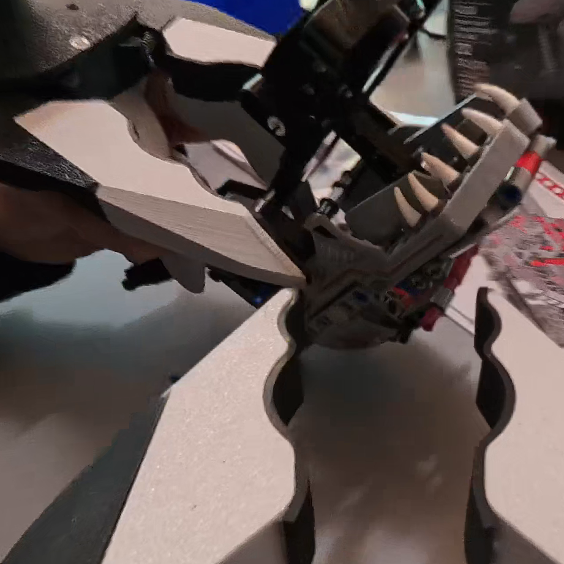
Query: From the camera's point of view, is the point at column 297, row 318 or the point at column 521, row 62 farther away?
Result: The point at column 521, row 62.
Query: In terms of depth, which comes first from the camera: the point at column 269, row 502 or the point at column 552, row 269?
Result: The point at column 269, row 502.
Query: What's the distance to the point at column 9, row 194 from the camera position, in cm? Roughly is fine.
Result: 24 cm.
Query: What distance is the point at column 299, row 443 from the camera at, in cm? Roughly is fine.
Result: 22 cm.
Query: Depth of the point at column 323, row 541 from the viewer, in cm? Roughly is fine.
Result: 18 cm.
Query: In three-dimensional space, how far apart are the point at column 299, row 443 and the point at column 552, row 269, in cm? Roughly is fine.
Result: 16 cm.
